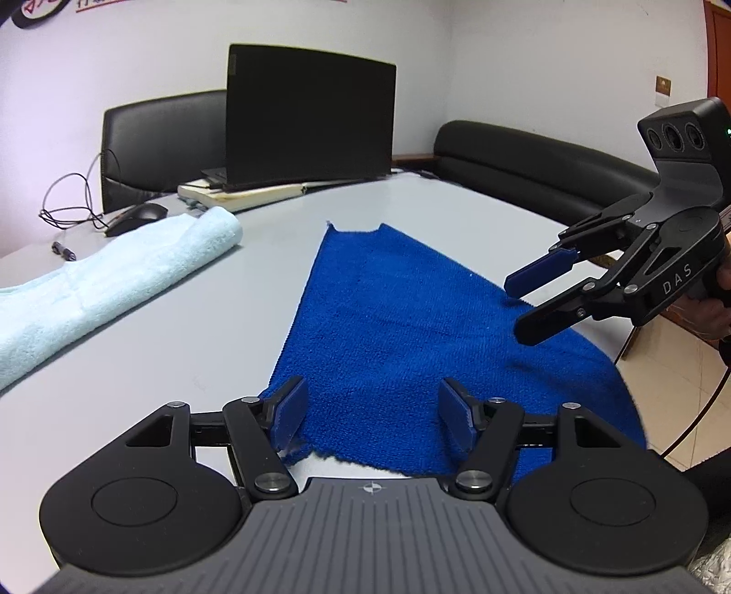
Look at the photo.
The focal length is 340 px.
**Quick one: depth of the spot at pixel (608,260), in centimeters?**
Approximately 36.4 cm.

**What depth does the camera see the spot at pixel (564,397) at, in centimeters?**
Approximately 17.5 cm.

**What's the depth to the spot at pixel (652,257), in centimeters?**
Approximately 14.8 cm.

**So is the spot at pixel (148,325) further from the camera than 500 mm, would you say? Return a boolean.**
False

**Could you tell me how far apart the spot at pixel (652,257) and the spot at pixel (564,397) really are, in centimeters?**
Approximately 9.8 cm.

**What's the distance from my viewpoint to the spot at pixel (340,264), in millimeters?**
Approximately 309 mm.

